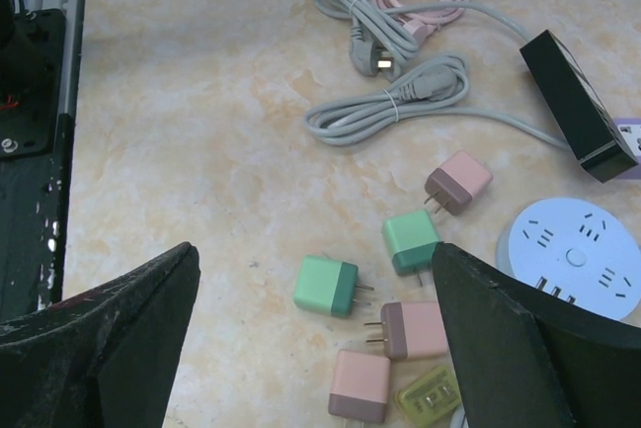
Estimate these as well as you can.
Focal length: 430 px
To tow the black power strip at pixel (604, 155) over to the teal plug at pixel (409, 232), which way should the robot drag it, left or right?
Left
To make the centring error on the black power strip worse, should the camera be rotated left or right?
Left
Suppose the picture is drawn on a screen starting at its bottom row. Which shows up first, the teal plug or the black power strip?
The teal plug
